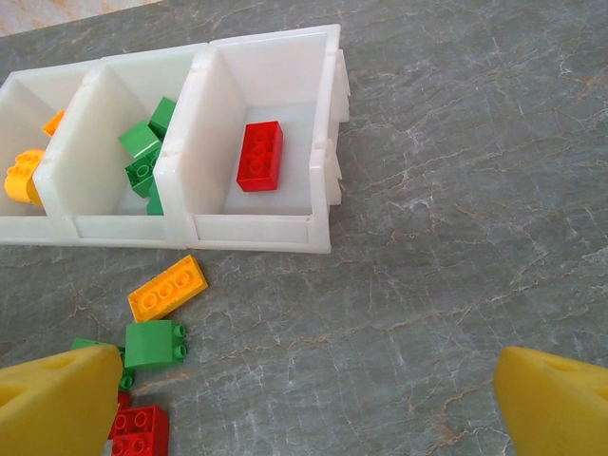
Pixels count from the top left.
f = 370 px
[request] A card covers exactly one half of the image, right or left. Which half must it be if the flat red brick at pixel (141, 432) is showing?
A. right
B. left
[reply] A
[request] Moving sideways, through which edge could the orange-yellow brick at pixel (168, 288) leave the frame after the shorter trip: left or right?
A. left
B. right
[reply] A
